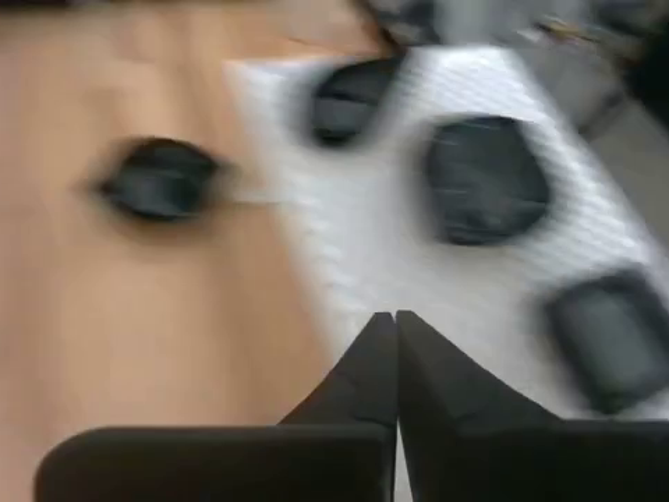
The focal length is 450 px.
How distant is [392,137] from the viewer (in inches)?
11.10

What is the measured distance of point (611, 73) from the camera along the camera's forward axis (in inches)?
87.61

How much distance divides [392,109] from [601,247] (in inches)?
6.20

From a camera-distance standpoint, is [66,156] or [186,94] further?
[186,94]

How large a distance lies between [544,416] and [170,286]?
1.080 ft

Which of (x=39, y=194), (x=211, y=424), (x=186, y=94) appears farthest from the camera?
(x=186, y=94)

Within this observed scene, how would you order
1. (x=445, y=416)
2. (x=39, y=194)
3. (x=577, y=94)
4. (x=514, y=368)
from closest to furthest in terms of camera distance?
(x=445, y=416) < (x=514, y=368) < (x=39, y=194) < (x=577, y=94)

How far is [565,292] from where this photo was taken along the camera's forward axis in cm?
23.6

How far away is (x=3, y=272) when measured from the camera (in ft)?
1.08

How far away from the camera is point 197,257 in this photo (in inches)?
14.46

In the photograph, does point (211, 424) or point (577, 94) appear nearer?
point (211, 424)

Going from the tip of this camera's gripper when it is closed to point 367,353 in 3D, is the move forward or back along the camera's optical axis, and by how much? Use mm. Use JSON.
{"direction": "back", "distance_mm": 29}

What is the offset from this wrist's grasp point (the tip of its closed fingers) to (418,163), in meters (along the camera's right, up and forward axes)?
(0.031, 0.066, 0.133)

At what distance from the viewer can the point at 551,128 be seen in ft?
1.04

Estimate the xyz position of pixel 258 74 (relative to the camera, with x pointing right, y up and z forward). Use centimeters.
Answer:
(-4.7, 11.0, 28.4)

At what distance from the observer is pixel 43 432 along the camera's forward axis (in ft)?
0.94

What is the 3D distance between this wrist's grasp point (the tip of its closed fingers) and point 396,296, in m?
0.12

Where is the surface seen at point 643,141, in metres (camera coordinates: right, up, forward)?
(1.410, 0.500, 1.996)

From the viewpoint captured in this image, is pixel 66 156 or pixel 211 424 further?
pixel 66 156

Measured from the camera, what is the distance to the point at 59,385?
0.993 feet

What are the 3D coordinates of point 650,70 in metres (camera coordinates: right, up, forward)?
(1.505, 0.860, 2.082)

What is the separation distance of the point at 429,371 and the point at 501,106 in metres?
0.29

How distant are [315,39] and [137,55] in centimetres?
19.5

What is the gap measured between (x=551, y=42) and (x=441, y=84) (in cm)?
235.9

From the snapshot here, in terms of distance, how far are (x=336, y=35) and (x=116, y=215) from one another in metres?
0.34

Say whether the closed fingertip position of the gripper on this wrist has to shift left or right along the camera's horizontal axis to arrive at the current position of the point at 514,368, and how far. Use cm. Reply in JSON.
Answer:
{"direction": "right", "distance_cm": 7.5}

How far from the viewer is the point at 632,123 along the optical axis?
2046mm
